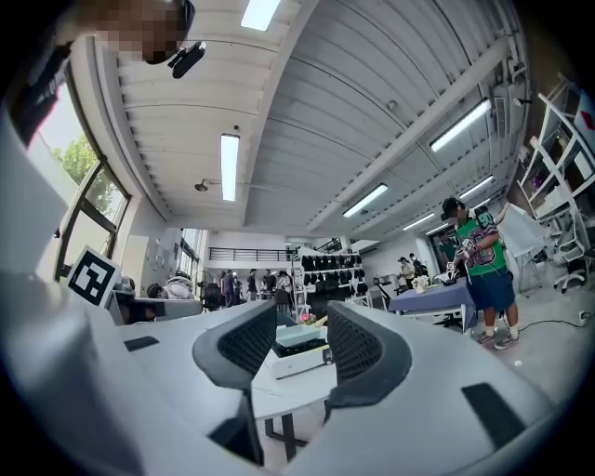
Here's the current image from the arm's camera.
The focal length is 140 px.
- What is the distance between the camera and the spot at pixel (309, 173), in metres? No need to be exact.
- Depth: 2.3 meters.
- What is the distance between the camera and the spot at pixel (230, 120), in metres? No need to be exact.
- Depth: 1.3 meters.
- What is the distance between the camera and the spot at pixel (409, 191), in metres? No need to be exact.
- Depth: 3.0 meters.
